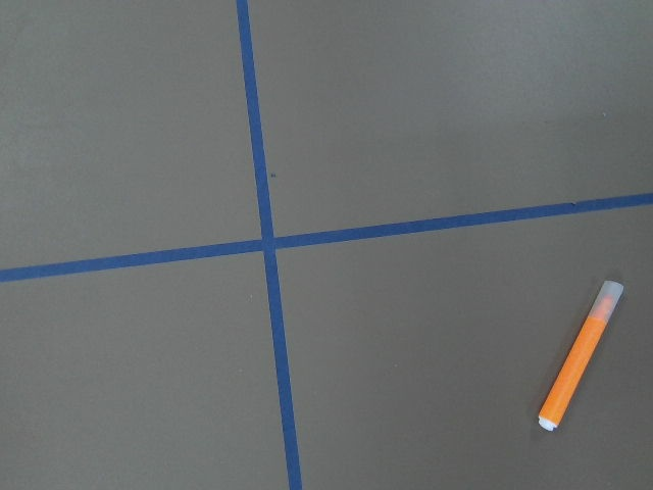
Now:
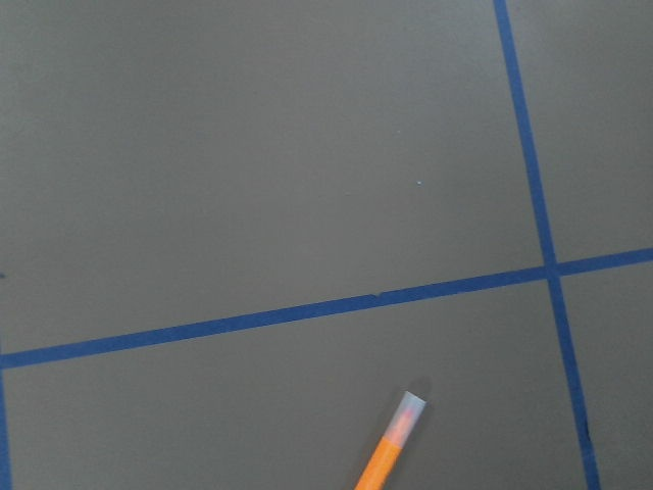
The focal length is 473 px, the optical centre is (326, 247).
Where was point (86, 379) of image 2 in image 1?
[342, 260]
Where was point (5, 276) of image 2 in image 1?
[276, 175]
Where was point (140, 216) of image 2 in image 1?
[382, 133]
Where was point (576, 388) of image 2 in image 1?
out of view
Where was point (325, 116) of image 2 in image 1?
[528, 61]
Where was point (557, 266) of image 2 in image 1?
out of view
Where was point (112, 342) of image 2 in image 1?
[362, 231]
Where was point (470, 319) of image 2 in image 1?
[651, 226]
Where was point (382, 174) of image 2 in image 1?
[574, 107]
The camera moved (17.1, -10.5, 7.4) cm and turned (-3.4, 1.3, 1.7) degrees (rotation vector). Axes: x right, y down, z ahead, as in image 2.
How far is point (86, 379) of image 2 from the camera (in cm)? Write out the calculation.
Same point in image 1: (342, 260)
Lens distortion: small
Without the rotation = (342, 260) rotated by (3.4, -1.3, -1.7) degrees = (331, 232)
Parallax in x = 331 - 86 = 245 px
Pixels from centre = 331 - 326 = 5 px
Depth = (focal length · move right - pixels from centre · move ahead) / parallax = (473 · 17.1 - 5 · 7.4) / 245 = (8088.3 - 37) / 245 = 8051.3 / 245 = 32.9 cm
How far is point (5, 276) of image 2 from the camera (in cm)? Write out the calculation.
Same point in image 1: (276, 175)
Lens distortion: small
Without the rotation = (276, 175) rotated by (3.4, -1.3, -1.7) degrees = (262, 147)
Parallax in x = 262 - 5 = 257 px
Pixels from centre = 262 - 326 = -64 px
Depth = (focal length · move right - pixels from centre · move ahead) / parallax = (473 · 17.1 - (-64) · 7.4) / 257 = (8088.3 - (-473.6)) / 257 = 8561.9 / 257 = 33.3 cm
